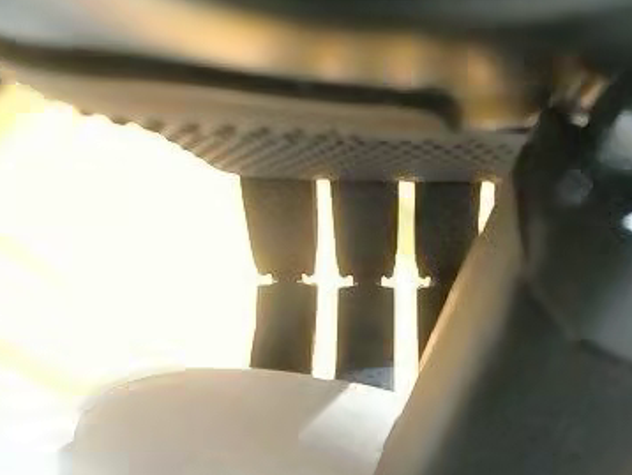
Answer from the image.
Input: Depth-wise, which is further back, point x=64, y=442 or point x=493, y=470?
Output: point x=64, y=442
Input: is point x=378, y=108 closer than 3.7cm to the camera
Output: nope
Input: Camera-to-point x=371, y=177 range (centimeters)?
Output: around 9.5cm
Input: Let me know the depth of point x=624, y=78. Use centimeters.
Output: around 5.2cm
Input: How far would I have to move to get from point x=285, y=161 to point x=131, y=431 in a straight line (centimeters)?
Output: around 6.5cm
Input: Work out how far point x=131, y=431 is from the camera's viewpoint. Use centimeters.
Output: around 11.3cm
Input: please estimate depth for point x=285, y=161
Use centimeters.
Output: around 8.9cm
Input: Tell me the distance between point x=371, y=177 and point x=493, y=470. Use centimeters.
Output: around 5.4cm
